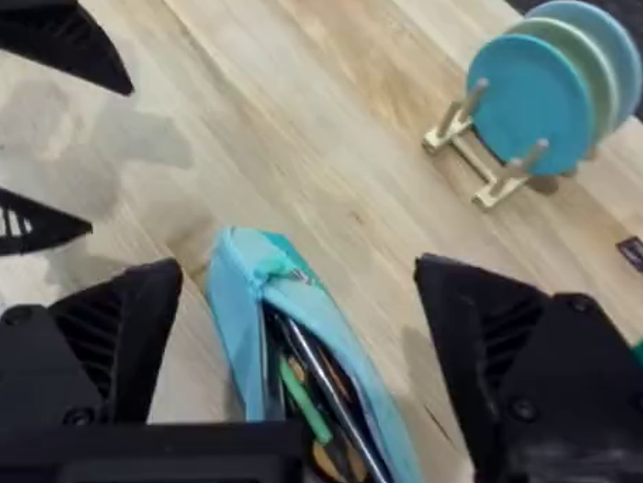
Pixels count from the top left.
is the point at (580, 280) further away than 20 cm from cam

yes

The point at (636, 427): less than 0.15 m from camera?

yes

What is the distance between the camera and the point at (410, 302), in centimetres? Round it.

43 cm

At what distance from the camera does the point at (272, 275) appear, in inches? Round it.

13 in

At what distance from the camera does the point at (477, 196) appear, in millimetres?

438 mm

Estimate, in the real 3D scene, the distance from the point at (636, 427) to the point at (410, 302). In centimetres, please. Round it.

32 cm

